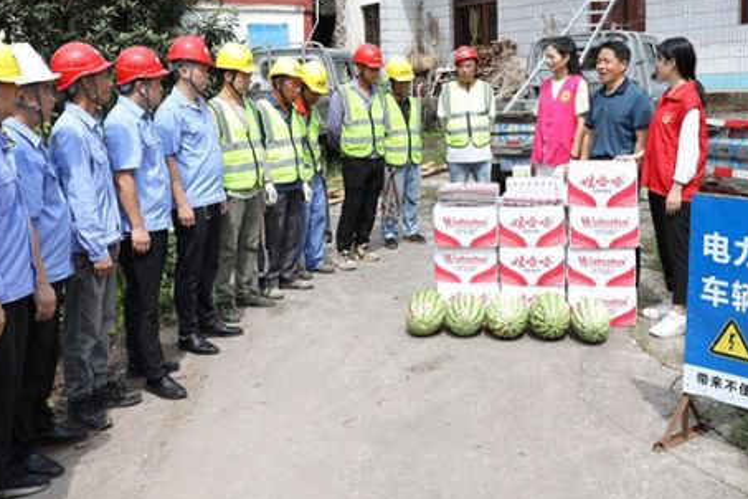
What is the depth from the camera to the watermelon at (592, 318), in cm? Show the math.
Opposite edges: (590, 297), (590, 344)
Actual size across the view ~ 30.9 cm
Size in pixels = 344 - 297 = 47 px
Focal length ~ 760 px
Distance from the camera = focal length * actual size / size in pixels = 760 * 30.9 / 47 = 499.7 cm
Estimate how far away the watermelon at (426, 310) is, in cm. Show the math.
Opposite edges: (426, 288), (426, 337)
Actual size across the view ~ 33.6 cm
Size in pixels = 337 - 288 = 49 px
Distance from the camera = focal length * actual size / size in pixels = 760 * 33.6 / 49 = 521.1 cm
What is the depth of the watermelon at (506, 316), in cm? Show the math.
Opposite edges: (506, 292), (506, 339)
Actual size across the view ~ 31.8 cm
Size in pixels = 339 - 292 = 47 px
Distance from the camera = focal length * actual size / size in pixels = 760 * 31.8 / 47 = 514.2 cm
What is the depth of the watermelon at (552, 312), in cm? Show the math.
Opposite edges: (549, 290), (549, 340)
Actual size across the view ~ 33.6 cm
Size in pixels = 340 - 290 = 50 px
Distance from the camera = focal length * actual size / size in pixels = 760 * 33.6 / 50 = 510.7 cm
